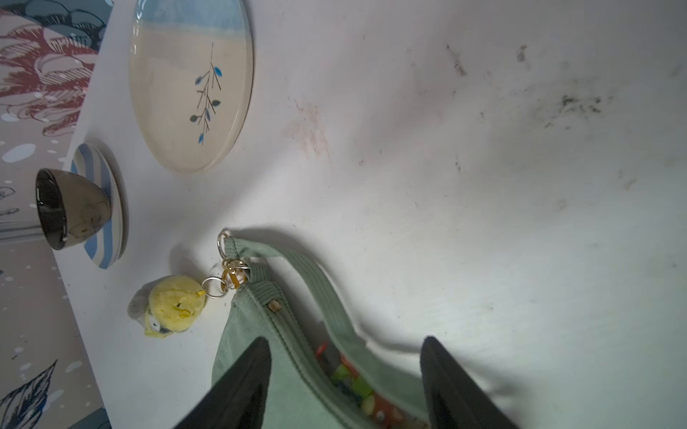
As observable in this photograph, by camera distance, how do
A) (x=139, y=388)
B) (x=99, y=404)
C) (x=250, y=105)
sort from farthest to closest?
(x=99, y=404) → (x=139, y=388) → (x=250, y=105)

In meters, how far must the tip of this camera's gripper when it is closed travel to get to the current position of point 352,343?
0.11

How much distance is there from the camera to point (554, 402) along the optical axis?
0.474ft

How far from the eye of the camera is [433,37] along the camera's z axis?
0.15m

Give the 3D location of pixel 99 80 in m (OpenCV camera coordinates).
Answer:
(-0.380, -0.190, 0.372)

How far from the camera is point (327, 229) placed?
0.675ft

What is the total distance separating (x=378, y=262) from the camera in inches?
7.38

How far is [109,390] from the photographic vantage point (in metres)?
0.52

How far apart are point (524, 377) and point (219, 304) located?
0.30 metres

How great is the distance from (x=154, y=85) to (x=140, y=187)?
14.1 centimetres

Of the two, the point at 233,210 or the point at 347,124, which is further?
the point at 233,210

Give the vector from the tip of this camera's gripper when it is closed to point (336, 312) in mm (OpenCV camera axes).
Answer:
(-7, 27, 105)

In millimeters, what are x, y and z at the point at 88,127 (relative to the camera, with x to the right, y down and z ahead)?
(-438, -134, 411)

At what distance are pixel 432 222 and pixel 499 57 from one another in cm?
9.8

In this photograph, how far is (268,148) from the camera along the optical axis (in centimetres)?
22.6

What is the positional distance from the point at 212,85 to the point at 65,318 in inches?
30.34

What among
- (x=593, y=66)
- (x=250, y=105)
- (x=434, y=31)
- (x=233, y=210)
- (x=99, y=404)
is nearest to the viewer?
(x=593, y=66)

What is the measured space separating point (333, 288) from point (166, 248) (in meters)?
0.27

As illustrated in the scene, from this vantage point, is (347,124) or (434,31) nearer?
(434,31)

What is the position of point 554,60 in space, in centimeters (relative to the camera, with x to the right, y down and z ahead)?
(11.1, -7.5, 12.7)

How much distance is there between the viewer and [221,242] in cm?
27.6

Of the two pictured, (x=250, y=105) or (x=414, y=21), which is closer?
(x=414, y=21)

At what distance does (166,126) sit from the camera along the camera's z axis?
0.29 m

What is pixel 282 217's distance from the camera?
0.748 ft

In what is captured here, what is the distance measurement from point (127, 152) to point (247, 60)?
0.902ft

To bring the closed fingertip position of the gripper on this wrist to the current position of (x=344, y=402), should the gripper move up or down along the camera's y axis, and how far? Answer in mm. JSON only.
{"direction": "down", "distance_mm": 80}

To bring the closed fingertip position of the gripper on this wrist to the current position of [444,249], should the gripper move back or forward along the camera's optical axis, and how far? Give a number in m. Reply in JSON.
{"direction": "forward", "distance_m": 0.068}
